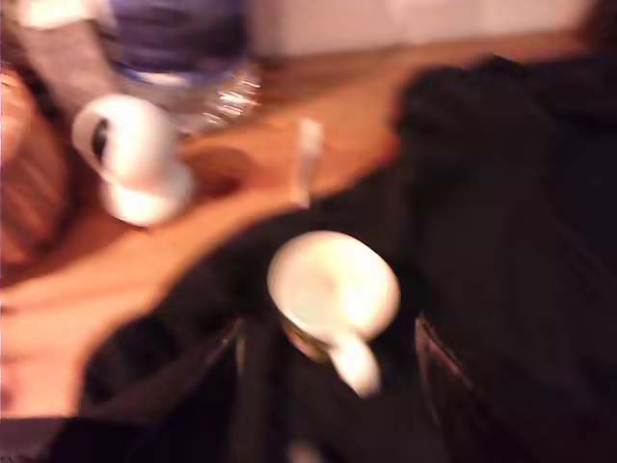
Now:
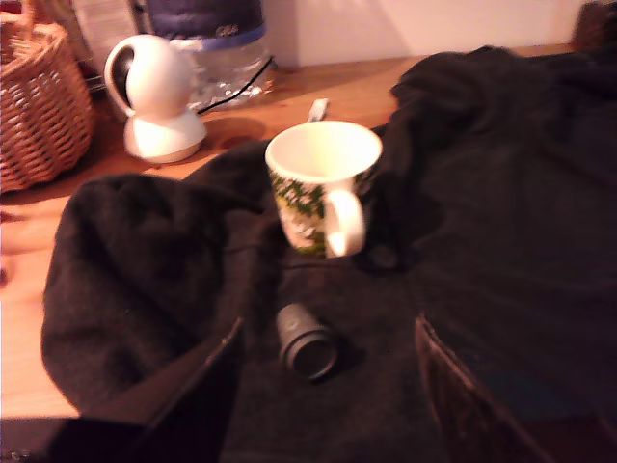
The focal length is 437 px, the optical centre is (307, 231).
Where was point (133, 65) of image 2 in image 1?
[113, 143]
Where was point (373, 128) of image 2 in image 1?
[370, 175]
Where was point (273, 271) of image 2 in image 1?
[282, 394]
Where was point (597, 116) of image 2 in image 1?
[593, 164]
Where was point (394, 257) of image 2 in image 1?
[396, 371]
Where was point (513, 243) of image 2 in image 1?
[503, 352]
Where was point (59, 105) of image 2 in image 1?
[31, 184]
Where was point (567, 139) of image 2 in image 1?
[562, 201]
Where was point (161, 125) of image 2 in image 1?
[147, 192]
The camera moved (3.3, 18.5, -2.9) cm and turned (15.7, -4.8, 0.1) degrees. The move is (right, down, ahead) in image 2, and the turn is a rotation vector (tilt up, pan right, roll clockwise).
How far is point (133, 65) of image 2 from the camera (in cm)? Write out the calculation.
Same point in image 1: (113, 143)
Lens distortion: small
Without the rotation = (113, 143) rotated by (-15.7, 4.8, -0.1) degrees = (158, 265)
Disparity in y = 265 − 65 = 200 px
Pixels from centre = 265 − 231 = 34 px
Depth = (focal length × move down − pixels from centre × move ahead) / disparity = (437 × 18.5 − 34 × (-2.9)) / 200 = (8084.5 − (-98.6)) / 200 = 8183.1 / 200 = 40.9 cm
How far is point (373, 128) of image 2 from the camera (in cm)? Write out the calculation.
Same point in image 1: (370, 175)
Lens distortion: small
Without the rotation = (370, 175) rotated by (-15.7, 4.8, -0.1) degrees = (408, 296)
Disparity in y = 296 − 128 = 168 px
Pixels from centre = 296 − 231 = 65 px
Depth = (focal length × move down − pixels from centre × move ahead) / disparity = (437 × 18.5 − 65 × (-2.9)) / 168 = (8084.5 − (-188.5)) / 168 = 8273 / 168 = 49.2 cm
